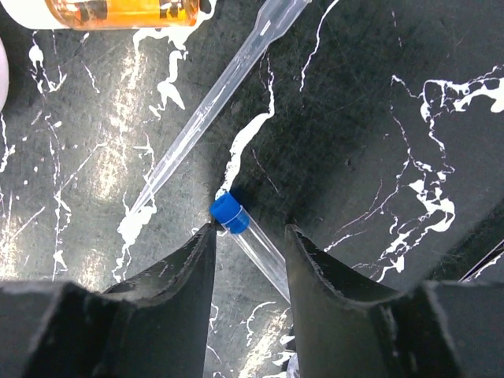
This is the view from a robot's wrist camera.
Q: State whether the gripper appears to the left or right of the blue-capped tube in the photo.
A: right
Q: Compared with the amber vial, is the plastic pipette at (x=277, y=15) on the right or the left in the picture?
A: right
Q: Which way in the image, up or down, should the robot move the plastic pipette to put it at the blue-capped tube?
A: down
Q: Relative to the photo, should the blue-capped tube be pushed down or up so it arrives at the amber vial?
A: up
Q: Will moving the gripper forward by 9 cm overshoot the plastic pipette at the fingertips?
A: Yes
